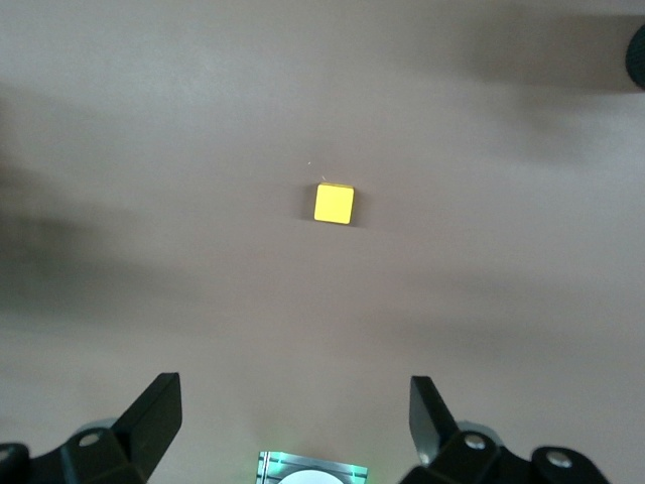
Q: Work out how far pixel (15,248) is from the camera's viewpoint.
A: 0.636 m
Q: Could you estimate how far pixel (90,182) is from the camera?
A: 0.604 m
Q: How far from the camera would you say pixel (622,243) is?
A: 0.576 m
Q: Where along the depth axis is pixel (25,155), counting from the camera?
A: 0.600 m
Q: Give the depth of pixel (445,208) relative to the camera.
A: 0.581 m
